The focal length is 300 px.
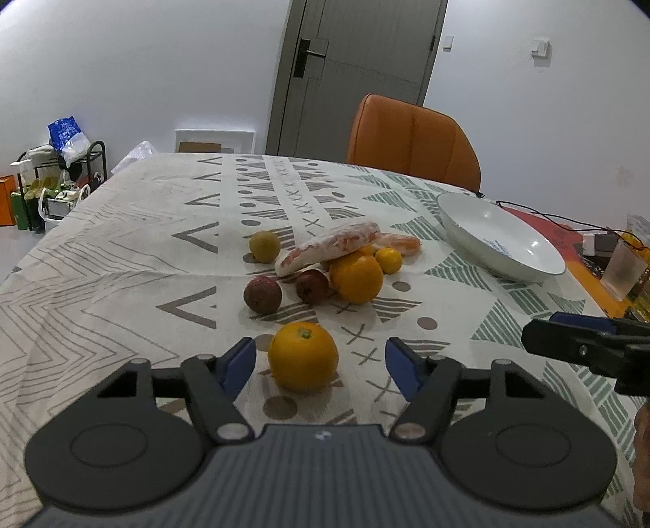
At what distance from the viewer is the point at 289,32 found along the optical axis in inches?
48.31

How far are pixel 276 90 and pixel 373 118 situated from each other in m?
0.987

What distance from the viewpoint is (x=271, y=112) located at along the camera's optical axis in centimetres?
149.2

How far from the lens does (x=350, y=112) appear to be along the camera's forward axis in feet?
5.155

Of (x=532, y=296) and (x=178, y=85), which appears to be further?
(x=178, y=85)

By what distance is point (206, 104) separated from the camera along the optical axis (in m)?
1.384

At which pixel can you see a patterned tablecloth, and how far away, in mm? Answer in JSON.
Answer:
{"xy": [122, 260], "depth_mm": 213}

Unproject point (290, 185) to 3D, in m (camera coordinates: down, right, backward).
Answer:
(-0.119, -0.045, -0.406)

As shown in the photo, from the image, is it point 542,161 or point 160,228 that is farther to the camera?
point 542,161

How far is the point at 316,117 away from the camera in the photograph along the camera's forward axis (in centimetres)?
155.7

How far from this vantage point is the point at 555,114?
0.751 metres

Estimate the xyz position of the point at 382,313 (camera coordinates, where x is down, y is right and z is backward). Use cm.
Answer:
(3.3, 4.6, -23.0)

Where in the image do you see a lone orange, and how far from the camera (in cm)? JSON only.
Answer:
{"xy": [303, 355], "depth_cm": 14.8}

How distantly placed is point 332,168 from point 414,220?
0.197m

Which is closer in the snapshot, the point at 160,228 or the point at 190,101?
the point at 160,228

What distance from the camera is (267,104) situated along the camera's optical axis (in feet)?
4.806

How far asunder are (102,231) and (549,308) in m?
0.497

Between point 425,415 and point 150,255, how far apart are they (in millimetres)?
236

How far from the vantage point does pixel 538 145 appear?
2.843ft
